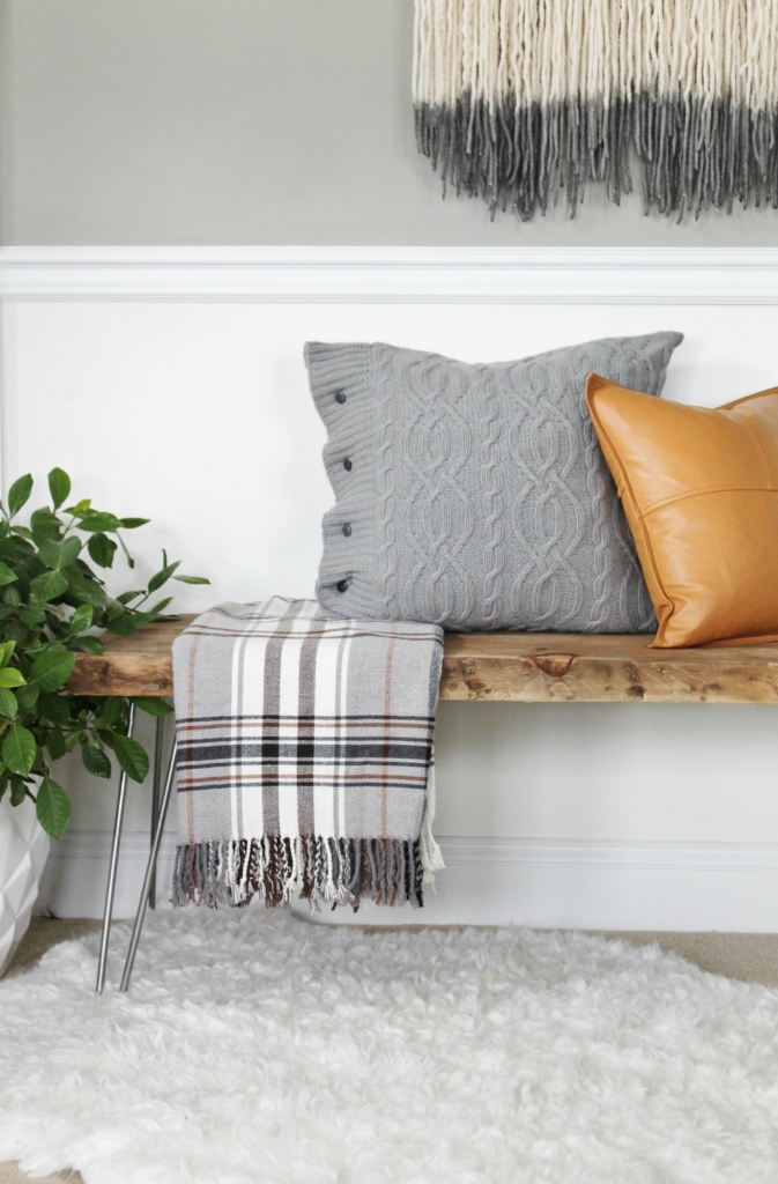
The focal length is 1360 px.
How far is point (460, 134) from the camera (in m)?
2.122
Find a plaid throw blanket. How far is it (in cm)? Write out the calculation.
Position in the image: (303, 755)
Opposite edges: (301, 601), (308, 897)
Apparent span = sqrt((308 - 301)^2 + (897 - 601)^2) = 296 px
Actual span: about 37.3 cm
Distance from the camera = focal length * actual span / apparent span = 1360 * 37.3 / 296 = 171.4 cm
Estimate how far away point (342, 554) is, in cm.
193.4
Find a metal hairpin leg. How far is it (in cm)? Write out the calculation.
Position in the image: (111, 870)
Opposite edges: (97, 992), (133, 703)
Apparent span = sqrt((133 - 97)^2 + (992 - 703)^2) = 291 px
Actual span: about 41.3 cm
Distance from the camera = focal length * actual span / apparent span = 1360 * 41.3 / 291 = 193.0 cm
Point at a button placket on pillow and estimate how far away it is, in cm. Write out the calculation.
Position in the image: (347, 466)
Opposite edges: (342, 391), (345, 590)
Apparent span = sqrt((345 - 342)^2 + (590 - 391)^2) = 199 px
Actual span: about 29.1 cm
Distance from the camera = focal length * actual span / apparent span = 1360 * 29.1 / 199 = 198.9 cm
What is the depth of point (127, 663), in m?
1.762
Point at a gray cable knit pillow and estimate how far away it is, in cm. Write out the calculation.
Position in the image: (480, 489)
Opposite edges: (327, 446), (629, 532)
Apparent span = sqrt((629 - 327)^2 + (532 - 446)^2) = 314 px
Actual span: about 43.2 cm
Distance from the camera = focal length * actual span / apparent span = 1360 * 43.2 / 314 = 187.1 cm
